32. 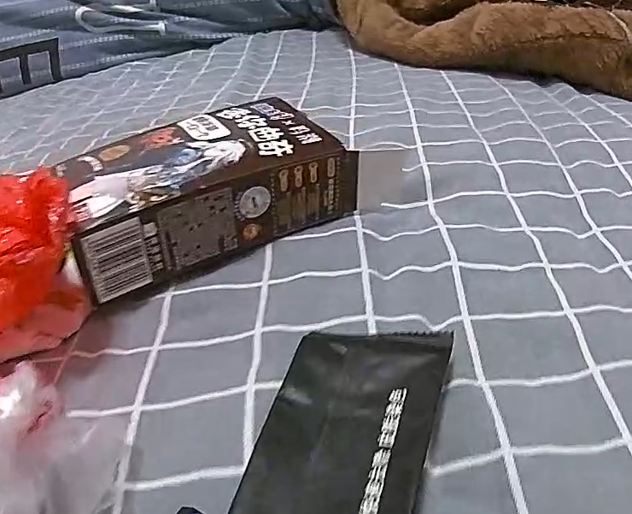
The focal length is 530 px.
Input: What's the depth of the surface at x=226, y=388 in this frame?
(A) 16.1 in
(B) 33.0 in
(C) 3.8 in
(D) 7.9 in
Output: (D)
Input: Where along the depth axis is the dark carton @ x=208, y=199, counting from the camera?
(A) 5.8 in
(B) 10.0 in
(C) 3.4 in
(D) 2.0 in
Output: (B)
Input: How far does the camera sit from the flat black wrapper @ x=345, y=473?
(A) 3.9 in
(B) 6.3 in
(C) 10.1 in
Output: (B)
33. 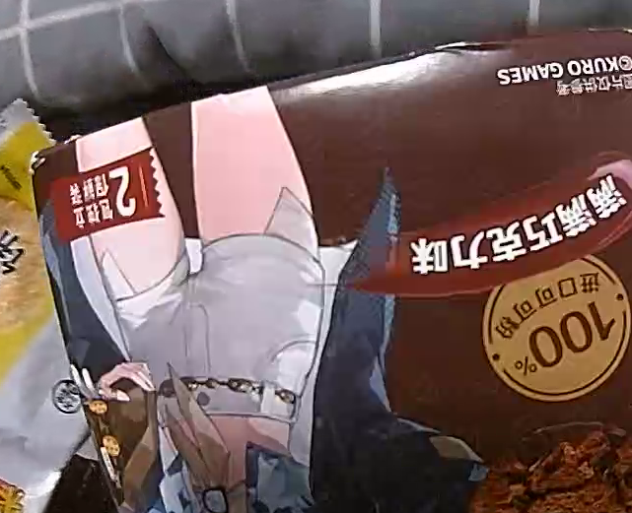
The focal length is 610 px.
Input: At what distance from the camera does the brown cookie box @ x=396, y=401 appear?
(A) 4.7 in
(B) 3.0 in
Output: (B)
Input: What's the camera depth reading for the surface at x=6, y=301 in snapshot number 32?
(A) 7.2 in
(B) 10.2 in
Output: (A)
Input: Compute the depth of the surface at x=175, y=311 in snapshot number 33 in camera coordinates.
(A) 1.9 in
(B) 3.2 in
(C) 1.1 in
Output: (B)
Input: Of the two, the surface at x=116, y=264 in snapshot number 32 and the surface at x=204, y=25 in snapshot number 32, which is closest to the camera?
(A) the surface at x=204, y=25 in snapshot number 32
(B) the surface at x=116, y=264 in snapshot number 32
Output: (B)
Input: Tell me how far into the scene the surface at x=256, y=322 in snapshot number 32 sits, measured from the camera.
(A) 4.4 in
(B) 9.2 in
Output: (B)
